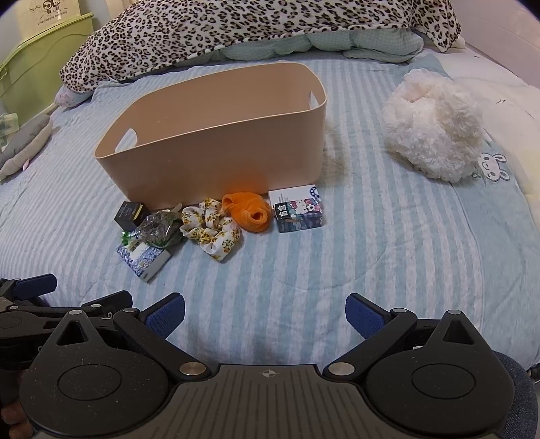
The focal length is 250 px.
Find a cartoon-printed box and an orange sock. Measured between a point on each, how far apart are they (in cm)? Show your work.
Cartoon-printed box: pixel (299, 209), depth ~ 26.2 cm
Orange sock: pixel (248, 210), depth ~ 26.7 cm
Gap across the image ~ 5.4 cm
Depth gap = 26.7 - 26.2 = 0.5 cm
Straight-line distance = sqrt(gap across the image**2 + depth gap**2) = sqrt(5.4**2 + 0.5**2) = 5.4 cm
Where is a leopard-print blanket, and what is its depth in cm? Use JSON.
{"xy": [253, 26], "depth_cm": 55.1}
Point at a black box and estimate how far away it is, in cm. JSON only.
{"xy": [130, 212], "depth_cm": 28.8}
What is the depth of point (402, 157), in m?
0.320
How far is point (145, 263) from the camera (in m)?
0.255
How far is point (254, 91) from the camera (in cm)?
35.5
